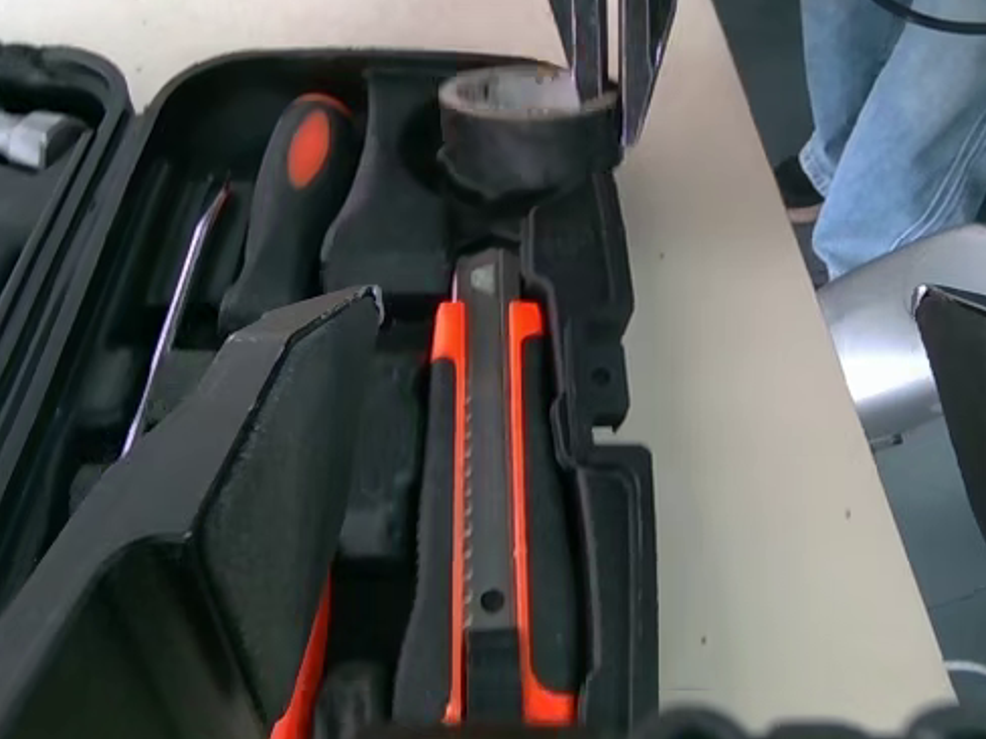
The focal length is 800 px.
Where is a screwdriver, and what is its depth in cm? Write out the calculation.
Location: (310, 160)
Opposite edges: (252, 205), (325, 229)
Apparent size = sqrt((325 - 252)**2 + (229 - 205)**2) = 77 px
True size ~ 2.2 cm
Depth = focal length * true size / apparent size = 800 * 2.2 / 77 = 22.9 cm
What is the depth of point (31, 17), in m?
0.314
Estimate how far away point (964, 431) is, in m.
0.092
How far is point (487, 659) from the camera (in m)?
0.160
